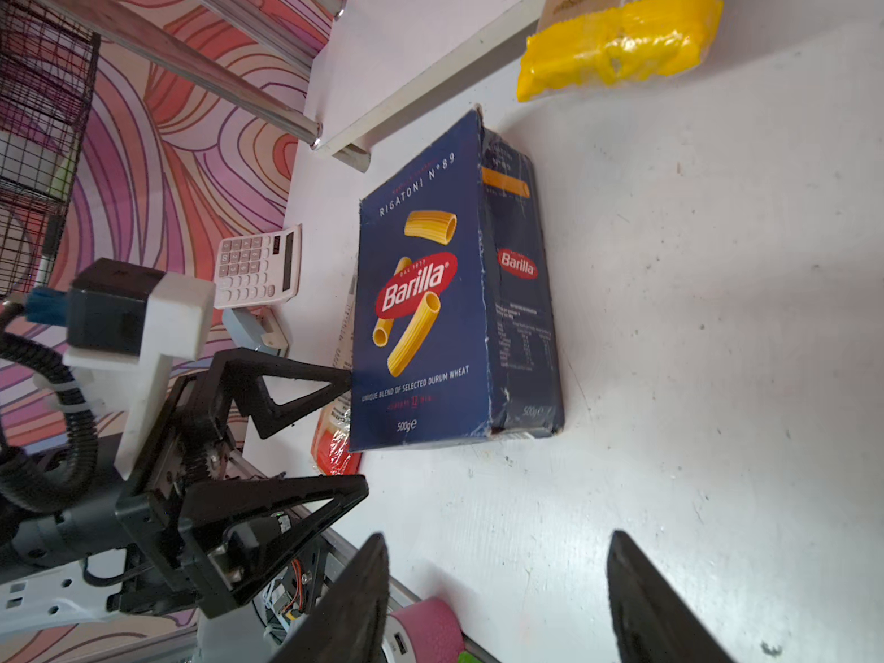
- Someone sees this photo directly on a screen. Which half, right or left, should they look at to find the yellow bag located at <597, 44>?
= right
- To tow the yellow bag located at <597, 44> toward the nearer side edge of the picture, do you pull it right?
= yes
